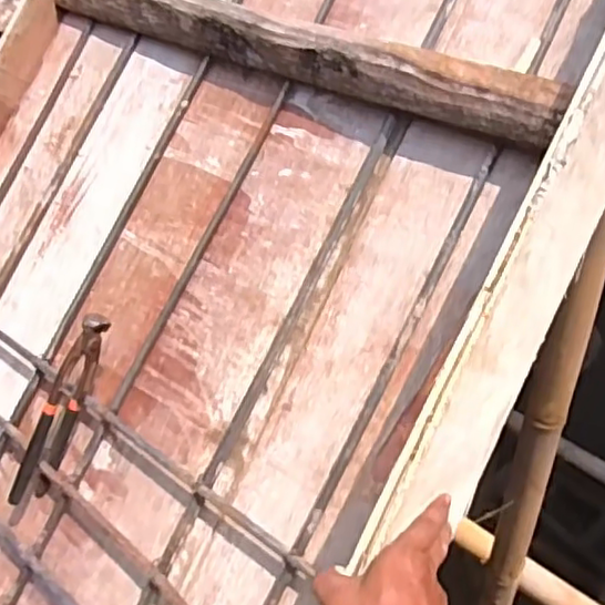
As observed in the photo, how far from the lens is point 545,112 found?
22.85 inches

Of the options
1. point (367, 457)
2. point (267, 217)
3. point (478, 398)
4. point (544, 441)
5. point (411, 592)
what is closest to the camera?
point (411, 592)

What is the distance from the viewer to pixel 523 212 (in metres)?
0.506

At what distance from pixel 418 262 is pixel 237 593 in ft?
1.169

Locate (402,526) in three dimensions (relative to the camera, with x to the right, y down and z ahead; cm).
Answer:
(7.3, 16.1, 51.5)

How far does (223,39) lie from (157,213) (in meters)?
0.224

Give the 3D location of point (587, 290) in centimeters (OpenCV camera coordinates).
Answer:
(46.3, -1.8, 110.5)

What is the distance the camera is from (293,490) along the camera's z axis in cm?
67.9

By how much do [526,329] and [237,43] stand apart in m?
0.485

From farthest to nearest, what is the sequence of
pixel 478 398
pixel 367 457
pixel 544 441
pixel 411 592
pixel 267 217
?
pixel 544 441
pixel 267 217
pixel 367 457
pixel 478 398
pixel 411 592

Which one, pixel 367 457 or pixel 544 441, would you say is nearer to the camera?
pixel 367 457

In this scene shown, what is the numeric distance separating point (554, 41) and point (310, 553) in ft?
1.727

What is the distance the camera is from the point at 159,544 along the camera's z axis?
0.752 m

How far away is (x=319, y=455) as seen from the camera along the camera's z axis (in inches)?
26.46

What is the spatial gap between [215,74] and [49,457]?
48.8 centimetres

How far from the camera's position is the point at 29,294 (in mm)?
942

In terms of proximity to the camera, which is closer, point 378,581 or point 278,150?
point 378,581

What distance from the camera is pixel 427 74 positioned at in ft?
2.125

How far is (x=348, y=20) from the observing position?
2.605 feet

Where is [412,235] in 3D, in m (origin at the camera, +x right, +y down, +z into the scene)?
(0.108, -0.066, 0.676)

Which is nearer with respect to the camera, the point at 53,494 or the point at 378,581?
the point at 378,581

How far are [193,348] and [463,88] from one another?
1.301 ft

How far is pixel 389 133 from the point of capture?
0.709 metres
